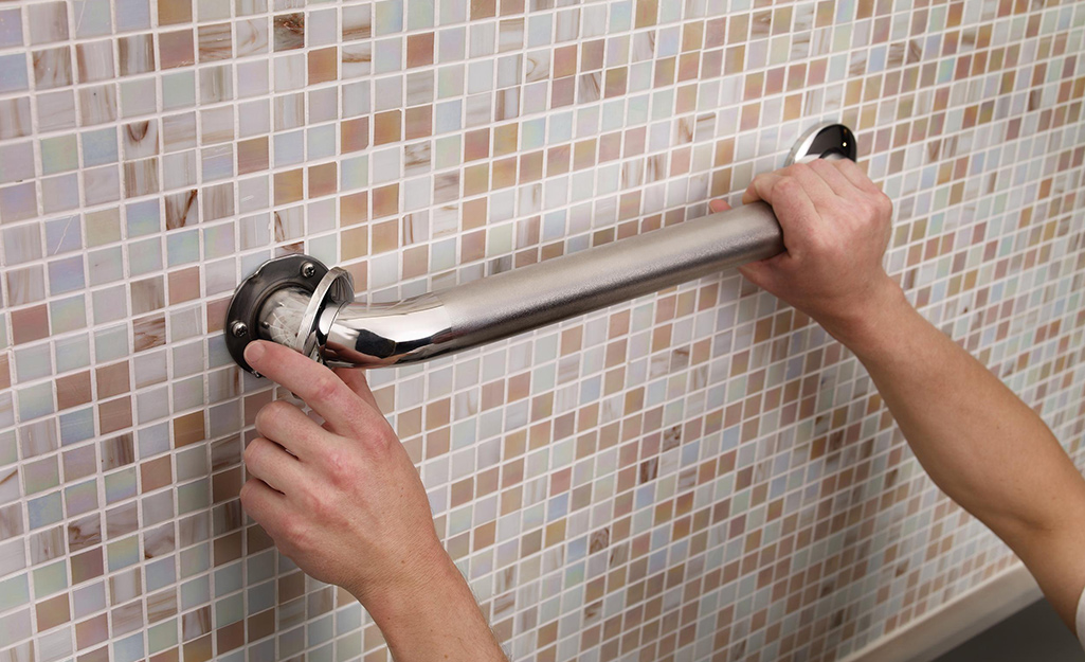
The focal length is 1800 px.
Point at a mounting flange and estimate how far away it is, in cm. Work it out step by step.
Position in the image: (260, 293)
Opposite edges: (225, 347), (306, 256)
Apparent size = √((306 − 225)² + (347 − 256)²) = 122 px
Physical size ≈ 7.3 cm
Depth = focal length × physical size / apparent size = 1800 × 7.3 / 122 = 107.7 cm
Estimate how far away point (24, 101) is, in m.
0.954
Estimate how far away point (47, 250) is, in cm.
99.0
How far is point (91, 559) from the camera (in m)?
1.077
